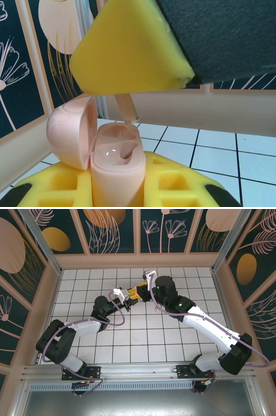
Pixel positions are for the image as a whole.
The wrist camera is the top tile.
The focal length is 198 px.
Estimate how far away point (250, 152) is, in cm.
48.2
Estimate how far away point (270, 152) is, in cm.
47.5
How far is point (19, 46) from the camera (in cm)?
54.8
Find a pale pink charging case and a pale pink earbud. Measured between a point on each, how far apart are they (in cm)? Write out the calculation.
Pale pink charging case: pixel (119, 174), depth: about 6.1 cm
Pale pink earbud: pixel (126, 108), depth: about 7.9 cm
Offset in the image plane: about 1.9 cm
Depth offset = 7.9 - 6.1 = 1.8 cm
Total distance = sqrt(offset in the image plane^2 + depth offset^2) = sqrt(1.9^2 + 1.8^2) = 2.6 cm
